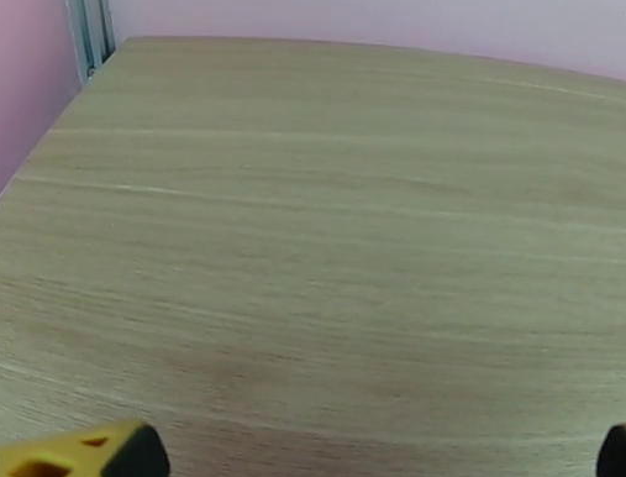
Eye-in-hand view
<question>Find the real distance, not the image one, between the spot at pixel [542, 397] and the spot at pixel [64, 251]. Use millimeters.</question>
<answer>Best guess: 250mm.</answer>
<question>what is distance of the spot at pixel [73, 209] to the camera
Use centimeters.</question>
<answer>Maybe 28.3cm.</answer>
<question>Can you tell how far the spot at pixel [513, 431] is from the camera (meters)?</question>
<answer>It's roughly 0.192m from the lens.</answer>
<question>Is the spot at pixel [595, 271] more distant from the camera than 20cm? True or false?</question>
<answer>true</answer>
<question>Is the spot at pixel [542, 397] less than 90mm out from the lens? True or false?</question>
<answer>false</answer>
